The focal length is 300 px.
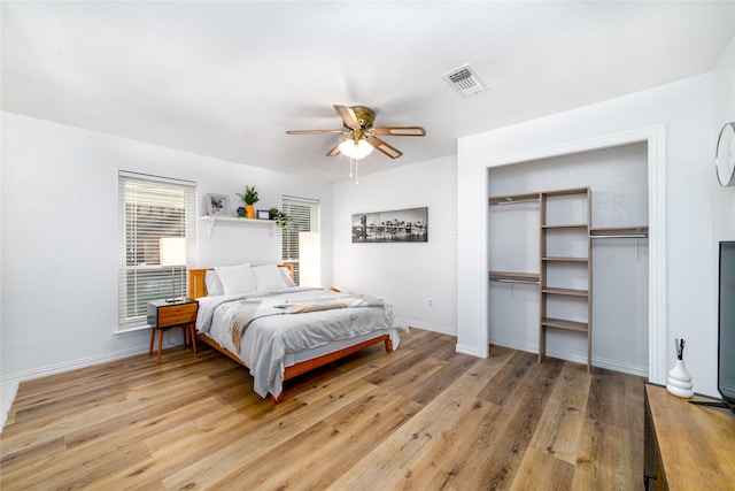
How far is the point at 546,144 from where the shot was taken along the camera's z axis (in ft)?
10.0

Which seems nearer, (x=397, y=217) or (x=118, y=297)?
(x=118, y=297)

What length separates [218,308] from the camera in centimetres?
334

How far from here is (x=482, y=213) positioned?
3.46 meters

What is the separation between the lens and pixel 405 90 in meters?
2.50

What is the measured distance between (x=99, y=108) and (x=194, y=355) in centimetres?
271

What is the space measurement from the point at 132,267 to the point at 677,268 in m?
5.46

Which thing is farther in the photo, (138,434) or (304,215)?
(304,215)

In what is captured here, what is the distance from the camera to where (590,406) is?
94.3 inches

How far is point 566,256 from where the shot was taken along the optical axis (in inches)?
132

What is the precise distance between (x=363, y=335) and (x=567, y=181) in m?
2.84

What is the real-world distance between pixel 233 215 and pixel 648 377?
5.14 metres

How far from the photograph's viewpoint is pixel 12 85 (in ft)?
7.93

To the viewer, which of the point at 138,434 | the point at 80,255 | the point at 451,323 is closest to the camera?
the point at 138,434

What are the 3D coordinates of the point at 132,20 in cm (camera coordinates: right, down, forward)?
(-136, -130, 174)

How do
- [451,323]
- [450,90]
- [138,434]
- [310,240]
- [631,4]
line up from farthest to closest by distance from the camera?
[310,240] > [451,323] > [450,90] > [138,434] > [631,4]

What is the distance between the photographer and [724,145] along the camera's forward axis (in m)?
1.89

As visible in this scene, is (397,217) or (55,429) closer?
(55,429)

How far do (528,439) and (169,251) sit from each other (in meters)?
3.92

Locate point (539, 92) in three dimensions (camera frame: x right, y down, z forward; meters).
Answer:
(1.47, -1.30, 2.57)

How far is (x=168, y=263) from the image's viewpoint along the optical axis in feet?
11.5

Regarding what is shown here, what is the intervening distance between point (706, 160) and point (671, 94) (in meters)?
0.60

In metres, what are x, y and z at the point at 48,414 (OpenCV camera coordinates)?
(-2.46, 1.30, 2.32)
